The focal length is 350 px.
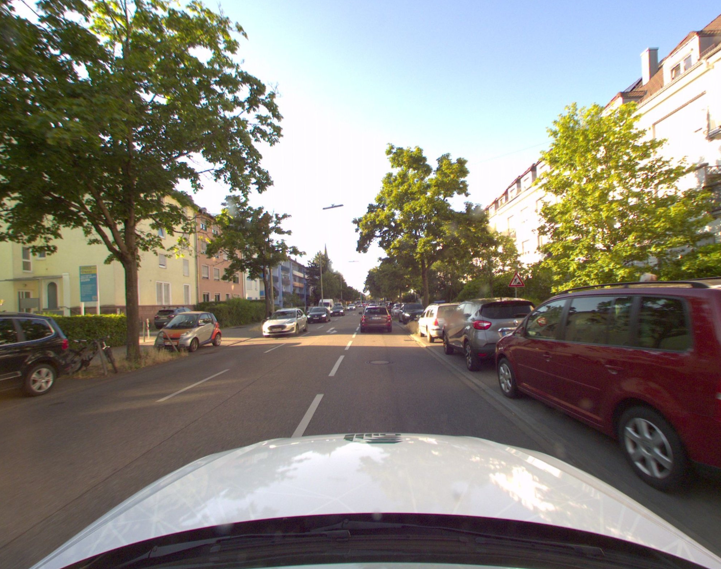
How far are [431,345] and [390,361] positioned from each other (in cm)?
361

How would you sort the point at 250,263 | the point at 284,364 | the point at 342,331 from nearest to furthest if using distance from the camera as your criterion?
the point at 284,364 < the point at 342,331 < the point at 250,263

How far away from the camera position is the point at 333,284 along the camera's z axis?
61.9m

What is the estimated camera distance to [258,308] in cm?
3430

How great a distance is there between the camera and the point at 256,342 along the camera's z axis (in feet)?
54.4

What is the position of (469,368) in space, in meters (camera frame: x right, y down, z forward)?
(2.34, 1.79, 7.45)

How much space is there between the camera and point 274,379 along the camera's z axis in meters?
7.24

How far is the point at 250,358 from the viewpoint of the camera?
10.9 metres

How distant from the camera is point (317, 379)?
7.12m

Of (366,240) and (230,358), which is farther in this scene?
(366,240)

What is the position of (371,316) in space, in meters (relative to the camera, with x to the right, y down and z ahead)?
(0.53, 1.68, 18.02)

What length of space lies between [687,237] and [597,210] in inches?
134

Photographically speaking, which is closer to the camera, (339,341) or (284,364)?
(284,364)

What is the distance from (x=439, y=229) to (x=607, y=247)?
6.77 m

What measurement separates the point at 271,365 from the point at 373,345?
4.69 m

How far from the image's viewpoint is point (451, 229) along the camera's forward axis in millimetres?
15406

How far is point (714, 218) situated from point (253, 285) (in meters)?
52.4

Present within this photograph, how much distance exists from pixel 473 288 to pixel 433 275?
8.73 m

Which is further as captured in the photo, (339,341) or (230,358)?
(339,341)

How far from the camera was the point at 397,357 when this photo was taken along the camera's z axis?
386 inches

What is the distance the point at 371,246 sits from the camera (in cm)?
1989

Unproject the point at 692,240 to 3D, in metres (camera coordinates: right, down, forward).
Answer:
(11.98, -1.57, 12.51)

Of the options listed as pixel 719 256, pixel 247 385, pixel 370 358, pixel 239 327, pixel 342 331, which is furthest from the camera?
pixel 239 327
